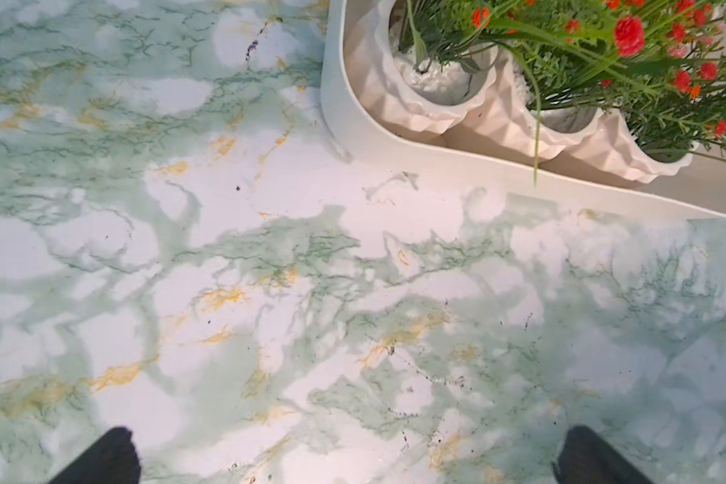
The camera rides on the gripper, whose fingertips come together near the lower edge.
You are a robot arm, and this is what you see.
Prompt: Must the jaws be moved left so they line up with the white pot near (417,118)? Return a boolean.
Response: False

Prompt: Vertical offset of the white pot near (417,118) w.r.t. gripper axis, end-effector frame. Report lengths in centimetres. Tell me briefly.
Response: Go 1.2 cm up.

